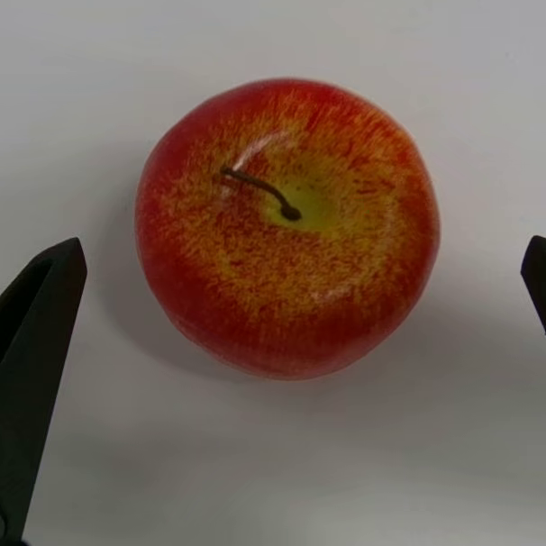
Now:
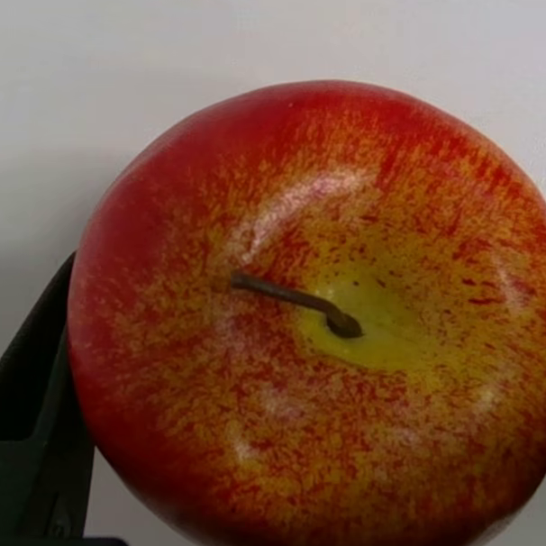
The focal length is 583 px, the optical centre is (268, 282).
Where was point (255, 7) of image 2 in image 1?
[268, 50]
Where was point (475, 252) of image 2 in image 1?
[360, 165]
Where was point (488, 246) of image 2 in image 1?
[368, 161]
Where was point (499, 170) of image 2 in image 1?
[379, 122]
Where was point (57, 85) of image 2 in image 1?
[132, 101]
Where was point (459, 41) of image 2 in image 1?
[408, 72]
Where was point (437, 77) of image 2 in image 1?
[392, 96]
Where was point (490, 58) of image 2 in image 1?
[430, 83]
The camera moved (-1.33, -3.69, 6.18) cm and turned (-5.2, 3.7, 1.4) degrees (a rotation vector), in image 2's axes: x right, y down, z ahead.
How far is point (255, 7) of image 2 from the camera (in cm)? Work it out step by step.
In image 1: (268, 50)
Lens distortion: small
With the camera's turn undone = (268, 50) rotated by (5.2, -3.7, -1.4) degrees = (223, -14)
Shift in x = 223 - 255 = -32 px
Pixels from centre = 223 - 268 = -45 px
Depth = (focal length * move right - pixels from centre * move ahead) / shift = (583 * (-1.33) - (-45) * 6.18) / (-32) = (-775.39 - (-278.1)) / (-32) = -497.29 / (-32) = 15.5 cm
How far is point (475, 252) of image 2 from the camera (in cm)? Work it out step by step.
In image 1: (360, 165)
Lens distortion: small
With the camera's turn undone = (360, 165) rotated by (5.2, -3.7, -1.4) degrees = (320, 108)
Shift in x = 320 - 475 = -155 px
Pixels from centre = 320 - 268 = 52 px
Depth = (focal length * move right - pixels from centre * move ahead) / shift = (583 * (-1.33) - 52 * 6.18) / (-155) = (-775.39 - 321.36) / (-155) = -1096.75 / (-155) = 7.1 cm
